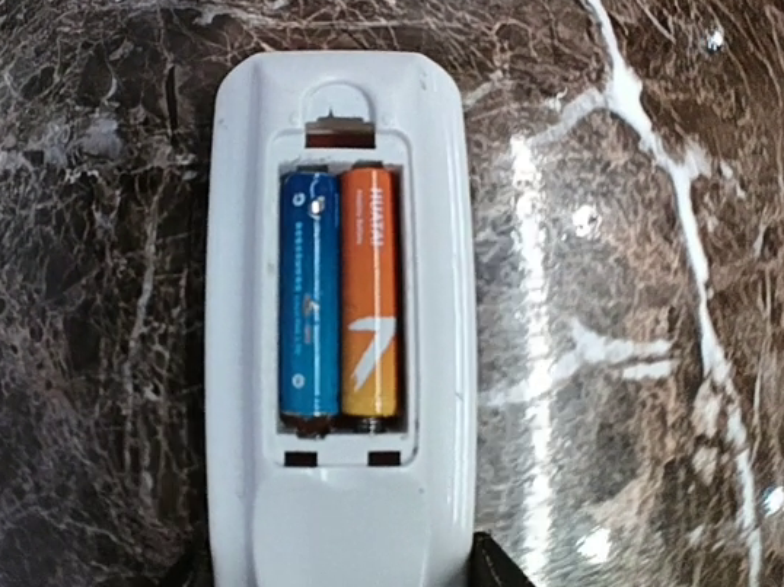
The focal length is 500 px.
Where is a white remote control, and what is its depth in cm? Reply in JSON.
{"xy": [343, 529], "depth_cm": 7.7}
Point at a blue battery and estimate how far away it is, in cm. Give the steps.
Pixel: (309, 296)
Edge pixels: (309, 171), (309, 418)
Size in the image = 418 - 171 = 247 px
Real size ≈ 4.3 cm
Distance = focal length * real size / size in the image = 500 * 4.3 / 247 = 8.7 cm
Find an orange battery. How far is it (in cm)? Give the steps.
Pixel: (369, 296)
Edge pixels: (370, 166), (370, 418)
Size in the image = 418 - 166 = 252 px
Real size ≈ 4.3 cm
Distance = focal length * real size / size in the image = 500 * 4.3 / 252 = 8.5 cm
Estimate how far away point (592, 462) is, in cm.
9.9
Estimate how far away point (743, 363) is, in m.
0.101
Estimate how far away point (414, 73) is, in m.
0.089
